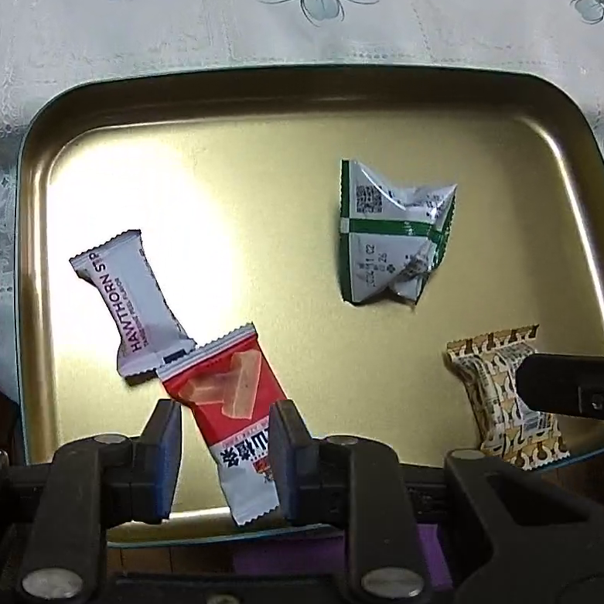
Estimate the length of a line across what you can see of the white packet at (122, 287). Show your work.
True size ≈ 6.1 cm
Edge pixels: (102, 245), (160, 365)
Apparent size = √((160 - 102)² + (365 - 245)²) = 133 px
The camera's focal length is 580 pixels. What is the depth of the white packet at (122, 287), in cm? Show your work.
Distance from the camera = focal length · true size / apparent size = 580 · 6.1 / 133 = 26.6 cm
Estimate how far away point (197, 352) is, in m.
0.253
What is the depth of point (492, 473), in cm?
8.8
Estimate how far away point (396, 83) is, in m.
0.285
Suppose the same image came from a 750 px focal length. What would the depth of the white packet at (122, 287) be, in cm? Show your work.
Distance from the camera = focal length · true size / apparent size = 750 · 6.1 / 133 = 34.4 cm
